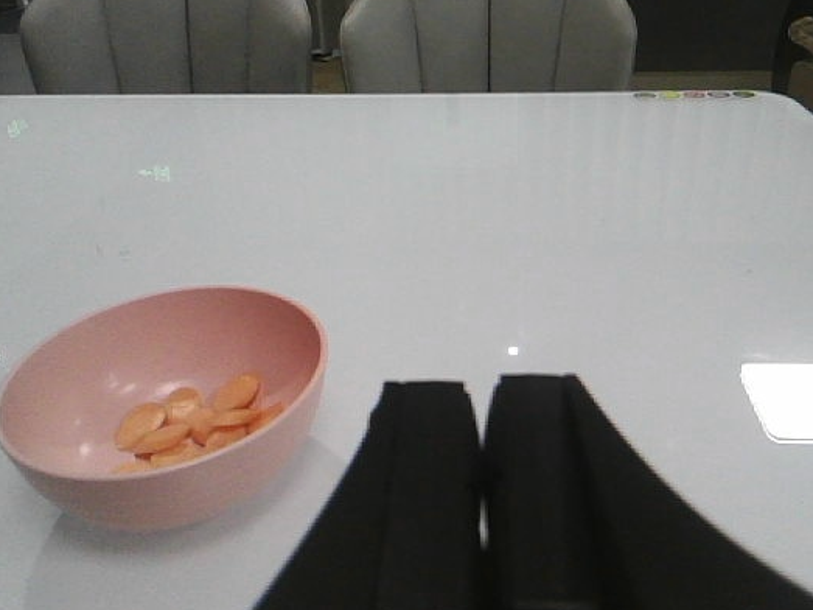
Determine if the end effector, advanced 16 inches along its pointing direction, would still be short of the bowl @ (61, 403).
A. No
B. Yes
A. No
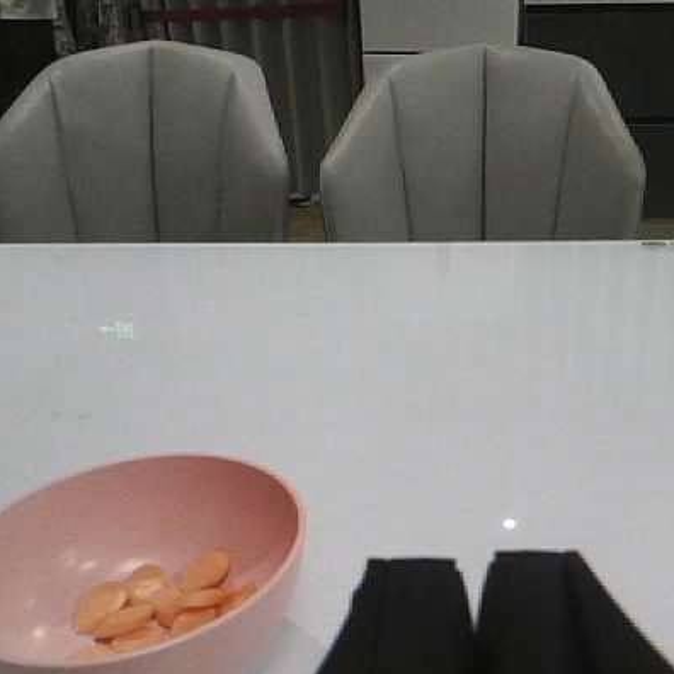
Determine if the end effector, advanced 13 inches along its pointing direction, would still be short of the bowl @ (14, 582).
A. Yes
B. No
B. No
